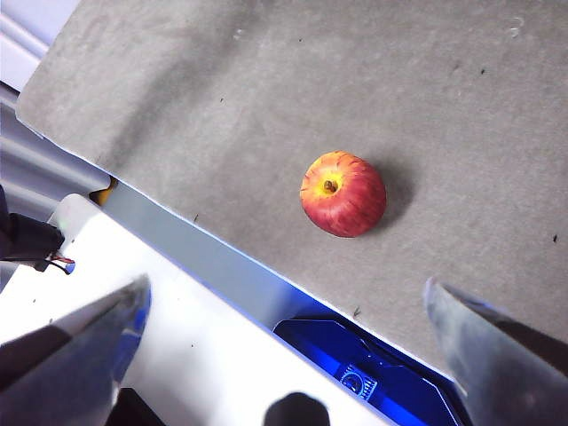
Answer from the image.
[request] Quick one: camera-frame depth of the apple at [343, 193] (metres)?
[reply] 0.320 m
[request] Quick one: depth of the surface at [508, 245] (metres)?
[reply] 0.312 m
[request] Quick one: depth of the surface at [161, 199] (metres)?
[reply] 0.499 m
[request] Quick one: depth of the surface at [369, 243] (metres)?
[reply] 0.362 m
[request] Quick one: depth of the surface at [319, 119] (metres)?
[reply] 0.433 m
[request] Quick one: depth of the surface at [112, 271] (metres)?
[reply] 0.487 m
